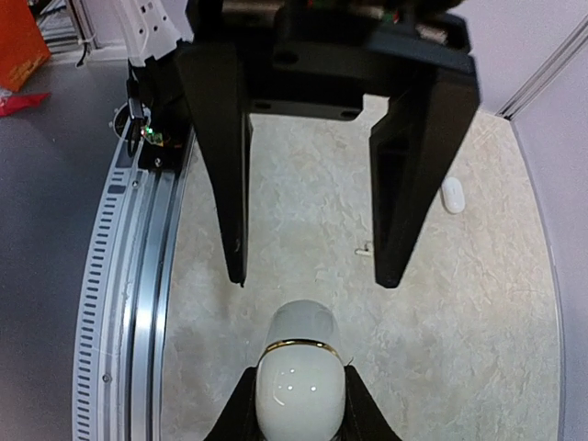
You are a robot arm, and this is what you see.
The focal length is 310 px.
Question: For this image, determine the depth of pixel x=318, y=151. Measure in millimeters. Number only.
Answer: 493

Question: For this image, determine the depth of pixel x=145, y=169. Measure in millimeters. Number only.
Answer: 427

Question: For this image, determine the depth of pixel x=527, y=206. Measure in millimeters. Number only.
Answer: 541

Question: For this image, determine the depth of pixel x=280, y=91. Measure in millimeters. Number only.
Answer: 125

